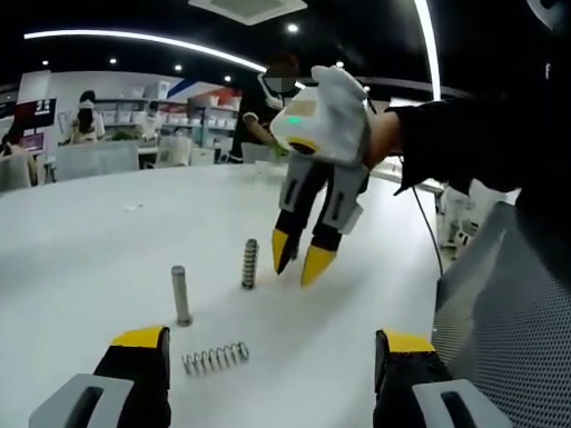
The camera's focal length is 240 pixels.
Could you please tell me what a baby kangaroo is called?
A joey
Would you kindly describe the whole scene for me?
A white table holds a plain metal pin, an upright pin with a coil around it and a spring lying on its side. An arm in a dark sleeve reaches in with a white gripper that has yellow tips. Behind the table is a busy room with people, chairs, shelves and bright strip lights on a dark ceiling.
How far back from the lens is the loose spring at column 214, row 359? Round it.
Approximately 6 inches.
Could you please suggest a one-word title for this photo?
Assembly
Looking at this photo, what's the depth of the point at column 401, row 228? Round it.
Estimated at 22 inches.
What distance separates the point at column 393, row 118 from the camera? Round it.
The depth is 9 inches.
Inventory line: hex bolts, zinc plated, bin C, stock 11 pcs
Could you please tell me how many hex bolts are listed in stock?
There are 11 pcs of hex bolts listed in stock.
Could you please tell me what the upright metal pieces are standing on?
They are standing on a white table.
